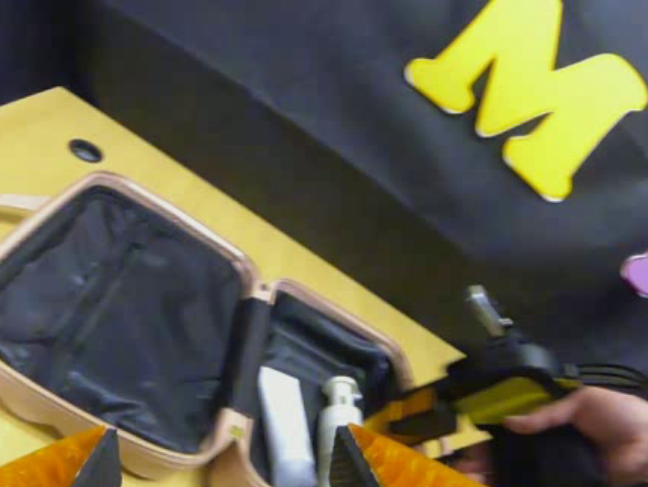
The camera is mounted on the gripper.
how far away is the suitcase located at (169, 351) from the camera in this shot
A rough figure will do. Tell me briefly. Answer: 0.35 m, roughly.
Does the gap between the lens and the spot at pixel (305, 313) exceed 0.2 m? Answer yes or no. Answer: Yes
More than 0.3 m between the camera and the spot at pixel (126, 215)? Answer yes or no. Answer: Yes
How much distance separates the camera from the spot at pixel (192, 309)? A rough figure will do. Answer in a sentence. Answer: Its depth is about 0.40 m.
please estimate depth for the spot at pixel (298, 223)
A rough figure will do. Answer in a sentence. Answer: Its depth is about 0.74 m.
Compute the norm of the vector from the suitcase located at (169, 351) to the spot at pixel (614, 115). A rough figure will do. Tell me briefly. Answer: Somewhere around 0.73 m.
What depth would a depth sensor at the camera report for the spot at pixel (614, 115)? A rough figure will do. Answer in a sentence. Answer: It's 0.64 m away.
I want to know how far the spot at pixel (320, 77) is from the camera. A rough figure will do. Tell me briefly. Answer: Maybe 0.62 m.
